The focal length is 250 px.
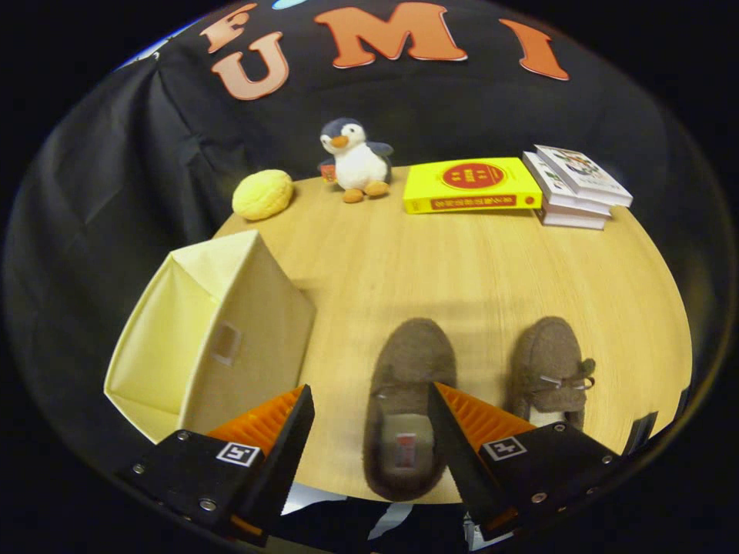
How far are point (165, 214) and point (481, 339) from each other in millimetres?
1142

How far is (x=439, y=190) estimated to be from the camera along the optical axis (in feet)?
1.457

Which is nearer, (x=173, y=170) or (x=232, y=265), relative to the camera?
(x=232, y=265)

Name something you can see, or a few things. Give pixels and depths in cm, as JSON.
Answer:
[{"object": "yellow book", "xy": [471, 185], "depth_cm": 42.3}, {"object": "wooden table", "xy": [481, 261], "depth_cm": 36.6}, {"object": "yellow round cushion", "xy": [262, 194], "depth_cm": 54.6}, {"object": "plush penguin", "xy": [356, 161], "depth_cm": 50.4}, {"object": "storage box", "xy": [212, 334], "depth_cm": 16.3}]

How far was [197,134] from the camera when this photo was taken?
71.7 centimetres

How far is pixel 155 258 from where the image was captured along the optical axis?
0.714 meters

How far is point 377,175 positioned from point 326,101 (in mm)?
377

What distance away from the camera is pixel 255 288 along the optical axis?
8.91 inches

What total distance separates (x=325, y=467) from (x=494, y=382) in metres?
0.231

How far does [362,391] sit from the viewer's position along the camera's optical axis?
27.3 centimetres

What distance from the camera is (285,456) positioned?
72 mm

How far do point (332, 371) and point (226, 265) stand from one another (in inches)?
8.28

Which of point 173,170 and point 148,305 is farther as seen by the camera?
point 173,170

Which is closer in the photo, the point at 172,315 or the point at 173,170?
the point at 172,315

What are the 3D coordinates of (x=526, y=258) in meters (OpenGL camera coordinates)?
(0.252, 0.037, -0.349)

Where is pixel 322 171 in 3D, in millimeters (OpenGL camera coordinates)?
(-112, 295, -560)

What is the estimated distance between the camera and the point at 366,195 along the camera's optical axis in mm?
566

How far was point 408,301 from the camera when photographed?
35.1 centimetres
